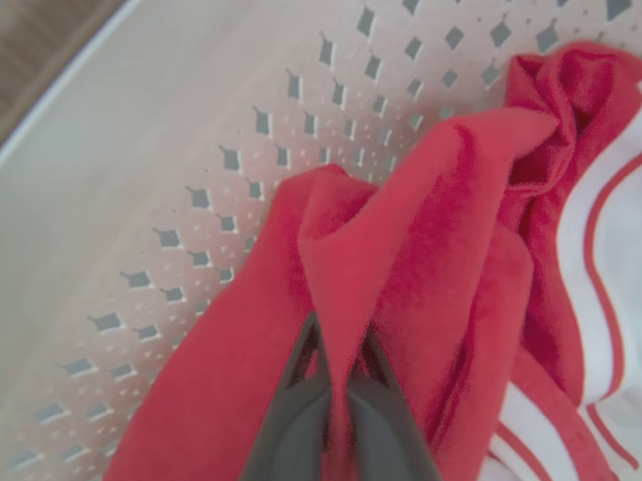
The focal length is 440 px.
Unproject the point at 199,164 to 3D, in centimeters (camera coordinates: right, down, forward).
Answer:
(-3.2, -2.0, 11.7)

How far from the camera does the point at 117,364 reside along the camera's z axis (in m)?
0.135

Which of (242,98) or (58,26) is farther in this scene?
(242,98)

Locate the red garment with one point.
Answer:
[399, 246]

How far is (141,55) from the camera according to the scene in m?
0.088

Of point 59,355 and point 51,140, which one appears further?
point 59,355

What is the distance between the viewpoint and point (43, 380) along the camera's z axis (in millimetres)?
114

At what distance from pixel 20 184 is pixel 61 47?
0.027 metres

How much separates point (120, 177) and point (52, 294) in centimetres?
3.3

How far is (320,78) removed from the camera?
11.8 centimetres

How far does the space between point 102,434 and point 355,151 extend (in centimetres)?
12.7

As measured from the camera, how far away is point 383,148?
0.154m

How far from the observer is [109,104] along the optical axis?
90 millimetres

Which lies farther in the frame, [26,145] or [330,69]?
[330,69]

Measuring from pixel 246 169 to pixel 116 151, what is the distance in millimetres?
39

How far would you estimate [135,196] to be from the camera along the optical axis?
0.355 ft

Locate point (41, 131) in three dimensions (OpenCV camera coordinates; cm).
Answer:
(-5.1, -2.0, 8.3)

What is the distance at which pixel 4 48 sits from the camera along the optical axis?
72 mm
